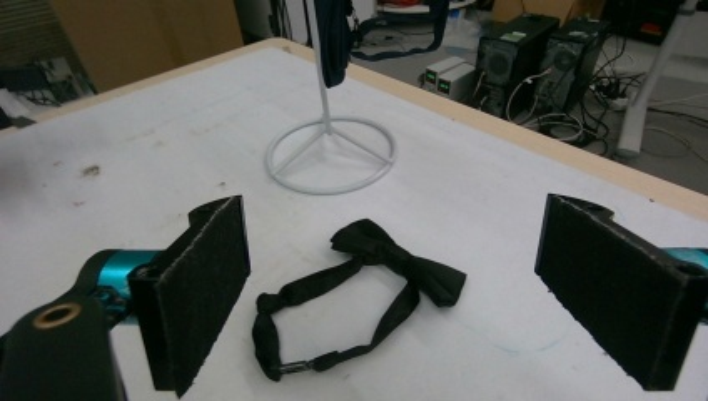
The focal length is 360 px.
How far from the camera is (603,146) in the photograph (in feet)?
4.698

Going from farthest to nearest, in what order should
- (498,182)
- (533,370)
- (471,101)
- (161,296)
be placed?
(471,101) → (498,182) → (533,370) → (161,296)

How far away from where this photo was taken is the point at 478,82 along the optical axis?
5.105 feet

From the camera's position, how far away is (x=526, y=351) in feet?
0.704

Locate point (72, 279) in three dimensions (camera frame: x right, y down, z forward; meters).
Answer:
(-0.217, 0.062, 0.278)

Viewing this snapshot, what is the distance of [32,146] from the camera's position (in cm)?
43.6

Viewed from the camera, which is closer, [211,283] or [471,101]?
[211,283]

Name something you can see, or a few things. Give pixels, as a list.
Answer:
- black bow tie (368, 293)
- white wire display stand (329, 154)

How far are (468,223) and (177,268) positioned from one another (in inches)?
10.26

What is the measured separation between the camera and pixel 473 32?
8.196ft

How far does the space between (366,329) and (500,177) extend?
0.194m

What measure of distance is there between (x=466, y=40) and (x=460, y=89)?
0.949m

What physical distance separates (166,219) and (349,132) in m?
0.207

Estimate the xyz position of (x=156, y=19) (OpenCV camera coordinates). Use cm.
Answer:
(-91.6, -83.4, 166.5)

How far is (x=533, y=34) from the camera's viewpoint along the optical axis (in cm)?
142.9

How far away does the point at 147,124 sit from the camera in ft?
1.500

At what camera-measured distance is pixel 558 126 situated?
1.539m

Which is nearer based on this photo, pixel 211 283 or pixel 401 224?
pixel 211 283
